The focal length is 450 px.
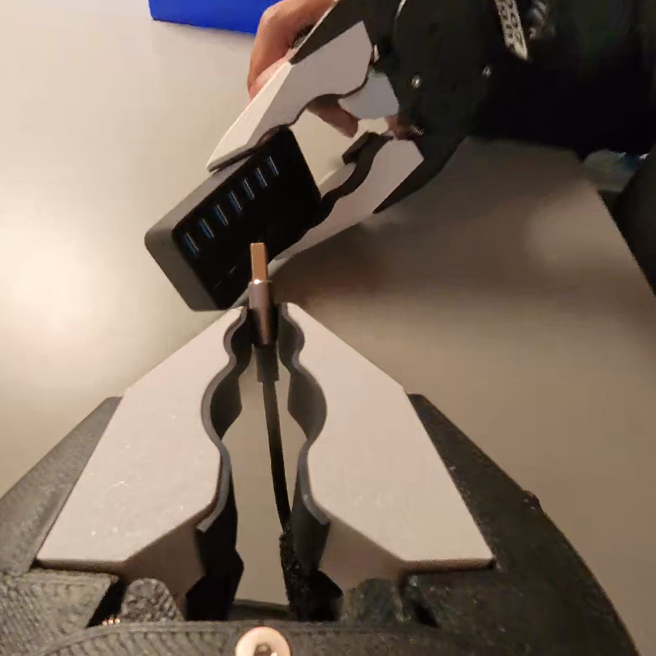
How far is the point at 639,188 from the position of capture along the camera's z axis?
0.40 metres

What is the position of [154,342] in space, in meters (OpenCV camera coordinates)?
(-0.094, 0.009, 0.226)

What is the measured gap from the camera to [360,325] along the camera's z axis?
26.7 centimetres

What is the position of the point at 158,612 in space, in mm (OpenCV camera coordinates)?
(-22, 37, 52)

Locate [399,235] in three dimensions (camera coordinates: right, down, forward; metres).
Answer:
(0.045, -0.061, 0.324)

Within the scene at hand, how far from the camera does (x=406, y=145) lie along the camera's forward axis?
267 millimetres

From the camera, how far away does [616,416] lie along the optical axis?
271 mm

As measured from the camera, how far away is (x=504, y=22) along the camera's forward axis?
0.25 metres

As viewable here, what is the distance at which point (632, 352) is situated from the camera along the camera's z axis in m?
0.30

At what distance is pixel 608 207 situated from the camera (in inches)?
17.22

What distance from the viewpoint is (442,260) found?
1.048ft

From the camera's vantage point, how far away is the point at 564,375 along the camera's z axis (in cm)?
28.1
